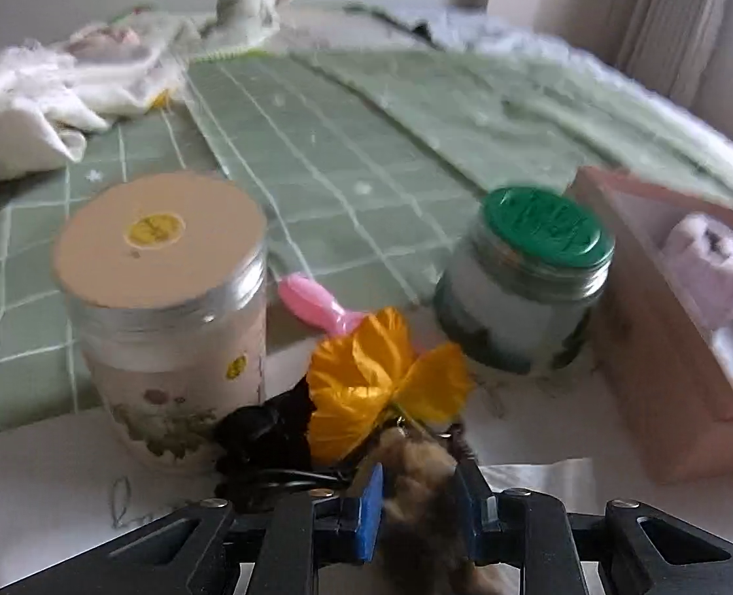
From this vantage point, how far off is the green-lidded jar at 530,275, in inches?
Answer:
8.2 inches
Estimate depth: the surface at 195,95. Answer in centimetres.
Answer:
50.6 centimetres
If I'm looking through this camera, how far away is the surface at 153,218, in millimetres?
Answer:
156 millimetres
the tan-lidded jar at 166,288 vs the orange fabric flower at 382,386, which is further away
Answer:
The orange fabric flower
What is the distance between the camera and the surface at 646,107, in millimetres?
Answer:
726 millimetres
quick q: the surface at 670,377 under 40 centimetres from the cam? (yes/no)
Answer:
Yes
